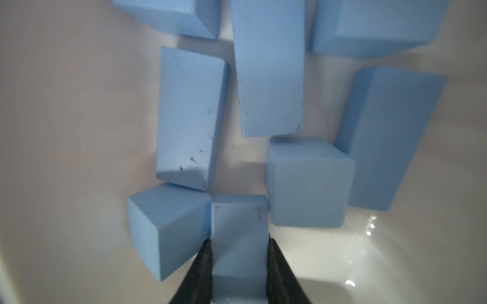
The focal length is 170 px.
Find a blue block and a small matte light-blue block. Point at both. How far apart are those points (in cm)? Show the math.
Blue block: pixel (269, 22), depth: about 6.5 cm
Small matte light-blue block: pixel (170, 211), depth: about 7.5 cm
Offset across the image: about 8.2 cm
Depth offset = 7.5 - 6.5 = 1.0 cm
Total distance = sqrt(offset across the image^2 + depth offset^2) = sqrt(8.2^2 + 1.0^2) = 8.3 cm
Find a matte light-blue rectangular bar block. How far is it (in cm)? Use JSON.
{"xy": [393, 100], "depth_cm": 7.0}
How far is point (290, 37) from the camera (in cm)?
6.6
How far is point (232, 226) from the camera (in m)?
0.084
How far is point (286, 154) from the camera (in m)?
0.070
